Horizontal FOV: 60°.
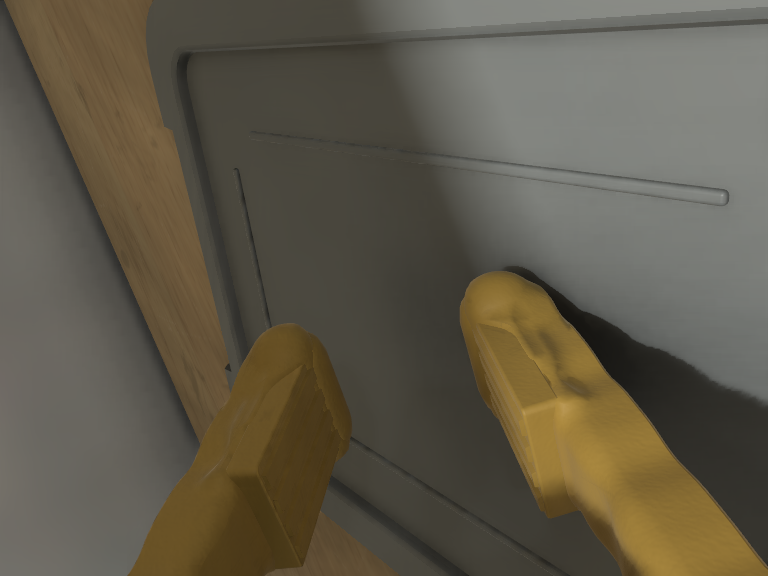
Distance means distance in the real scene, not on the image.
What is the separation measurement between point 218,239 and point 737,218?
0.17 meters

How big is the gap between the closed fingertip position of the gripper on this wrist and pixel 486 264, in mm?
26

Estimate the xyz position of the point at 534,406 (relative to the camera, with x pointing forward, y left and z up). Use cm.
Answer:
(9.4, -2.1, -1.7)

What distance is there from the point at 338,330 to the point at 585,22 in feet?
0.38

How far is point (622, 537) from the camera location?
0.07 m

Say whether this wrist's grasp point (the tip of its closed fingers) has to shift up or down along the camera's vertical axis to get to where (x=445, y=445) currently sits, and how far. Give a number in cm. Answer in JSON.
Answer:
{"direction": "down", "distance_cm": 2.5}

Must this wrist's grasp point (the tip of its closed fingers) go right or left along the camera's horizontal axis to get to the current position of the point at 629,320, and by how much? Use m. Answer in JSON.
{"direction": "right", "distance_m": 0.038}

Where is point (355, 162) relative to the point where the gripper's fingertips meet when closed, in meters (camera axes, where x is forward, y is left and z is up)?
(0.021, 0.011, 0.045)

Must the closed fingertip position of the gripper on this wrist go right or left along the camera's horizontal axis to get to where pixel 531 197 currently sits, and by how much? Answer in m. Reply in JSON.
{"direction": "right", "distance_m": 0.023}

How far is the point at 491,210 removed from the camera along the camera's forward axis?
129 mm

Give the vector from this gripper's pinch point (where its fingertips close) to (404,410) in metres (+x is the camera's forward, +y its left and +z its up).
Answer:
(0.044, -0.002, -0.018)

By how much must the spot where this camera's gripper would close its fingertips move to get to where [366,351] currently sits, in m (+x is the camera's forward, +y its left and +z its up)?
(0.048, 0.009, -0.002)

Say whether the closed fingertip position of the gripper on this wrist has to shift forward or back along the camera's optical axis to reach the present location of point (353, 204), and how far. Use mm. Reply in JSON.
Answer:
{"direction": "forward", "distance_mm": 28}

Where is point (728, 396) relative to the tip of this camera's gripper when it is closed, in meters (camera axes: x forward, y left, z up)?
(-0.030, -0.051, -0.002)

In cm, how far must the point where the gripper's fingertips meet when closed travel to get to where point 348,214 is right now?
4.8

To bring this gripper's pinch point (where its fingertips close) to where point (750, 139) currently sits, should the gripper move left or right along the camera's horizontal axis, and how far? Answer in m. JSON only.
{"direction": "right", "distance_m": 0.045}

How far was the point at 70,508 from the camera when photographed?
0.33 m

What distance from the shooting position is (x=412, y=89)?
5.25 inches

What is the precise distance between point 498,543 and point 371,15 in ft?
0.42

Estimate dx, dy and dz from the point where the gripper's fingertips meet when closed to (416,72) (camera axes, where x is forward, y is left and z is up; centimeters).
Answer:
(-0.4, -0.2, 5.8)
